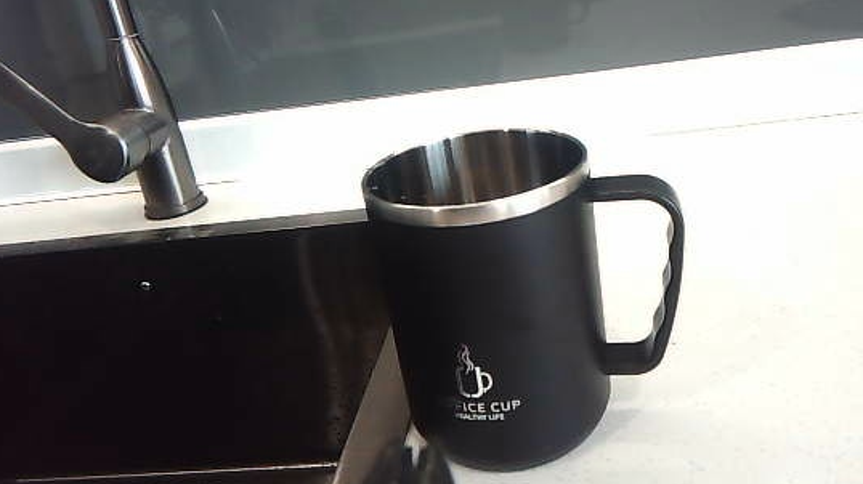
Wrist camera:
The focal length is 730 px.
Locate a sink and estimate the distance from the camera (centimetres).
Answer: (140, 351), 54.9 cm
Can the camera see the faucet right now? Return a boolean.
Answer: True
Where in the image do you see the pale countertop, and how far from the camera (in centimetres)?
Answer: (801, 335), 32.6 cm
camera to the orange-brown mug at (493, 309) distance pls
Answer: Can't see any orange-brown mug.
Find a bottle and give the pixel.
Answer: Not in frame.
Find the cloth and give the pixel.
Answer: Not in this picture.
